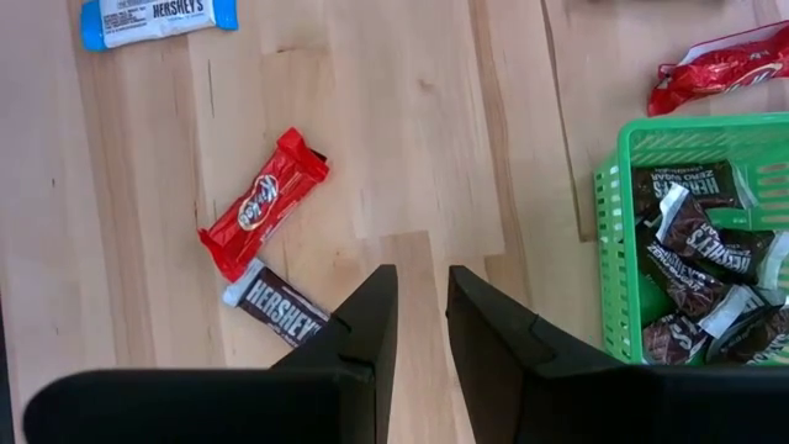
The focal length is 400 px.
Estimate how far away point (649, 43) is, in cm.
23.7
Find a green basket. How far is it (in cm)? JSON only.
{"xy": [746, 139], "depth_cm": 19.6}
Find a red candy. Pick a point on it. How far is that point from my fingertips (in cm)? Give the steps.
Where the fingertips would meet: at (432, 288), depth ≈ 10.9 cm
Red candy: at (294, 172), depth ≈ 23.5 cm
Forward = object depth − fingertip depth = 23.5 − 10.9 = 12.6 cm
Right of the fingertips ≈ -6.9 cm
Down from the fingertips ≈ -4.6 cm
Straight-line distance = √(forward² + right² + down²) = √(12.6² + (-6.9)² + (-4.6)²) = 15.1 cm
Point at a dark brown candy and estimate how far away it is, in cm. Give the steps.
Pixel: (261, 294)
Opposite edges: (263, 322), (291, 286)
Apparent size = √((291 − 263)² + (322 − 286)²) = 46 px
True size ≈ 2.6 cm
Depth = focal length × true size ÷ apparent size = 400 × 2.6 ÷ 46 = 22.6 cm
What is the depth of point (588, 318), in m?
0.234
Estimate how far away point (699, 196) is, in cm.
21.9
